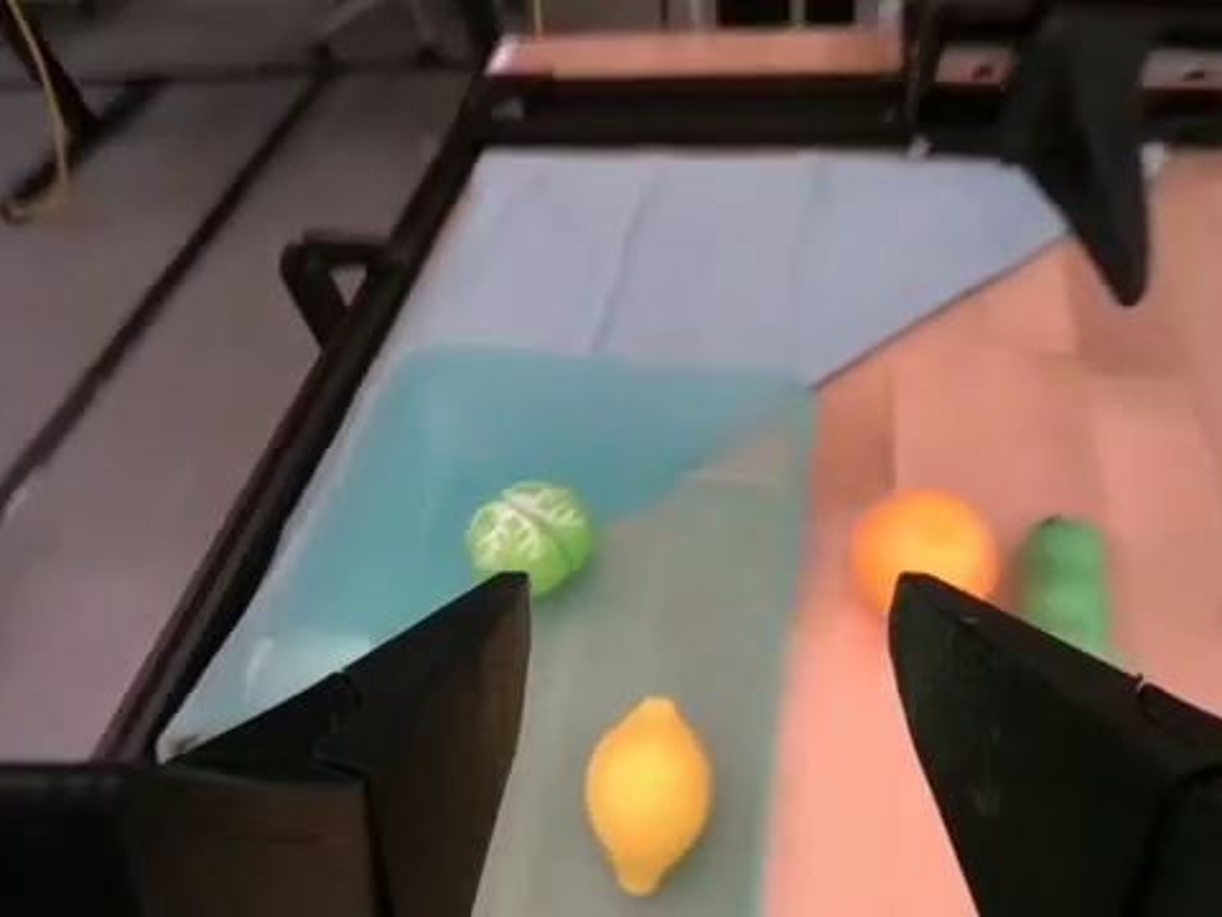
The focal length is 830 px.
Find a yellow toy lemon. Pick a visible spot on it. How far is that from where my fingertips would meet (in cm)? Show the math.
Where the fingertips would meet: at (718, 611), depth ≈ 11.0 cm
Yellow toy lemon: at (647, 785), depth ≈ 26.8 cm
Forward = object depth - fingertip depth = 26.8 - 11.0 = 15.8 cm
Right of the fingertips ≈ -0.8 cm
Down from the fingertips ≈ 8.5 cm
Distance = sqrt(forward^2 + right^2 + down^2) = sqrt(15.8^2 + (-0.8)^2 + 8.5^2) = 18.0 cm
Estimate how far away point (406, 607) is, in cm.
36.9
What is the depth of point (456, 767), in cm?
7.7
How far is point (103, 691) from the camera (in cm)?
130.8
